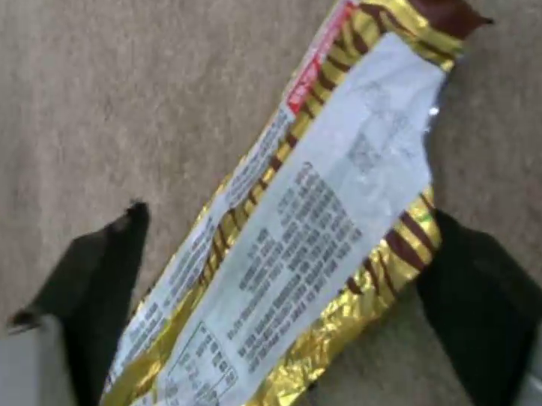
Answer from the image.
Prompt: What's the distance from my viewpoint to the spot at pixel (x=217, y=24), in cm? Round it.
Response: 17 centimetres.

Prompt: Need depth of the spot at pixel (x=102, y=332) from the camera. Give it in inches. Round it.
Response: 3 inches.

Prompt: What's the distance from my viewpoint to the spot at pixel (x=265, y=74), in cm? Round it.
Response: 16 centimetres.

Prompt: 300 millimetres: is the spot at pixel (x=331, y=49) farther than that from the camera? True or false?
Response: False.

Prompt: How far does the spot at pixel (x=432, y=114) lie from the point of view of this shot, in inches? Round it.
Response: 5 inches.

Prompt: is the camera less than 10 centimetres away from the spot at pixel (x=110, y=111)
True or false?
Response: False.

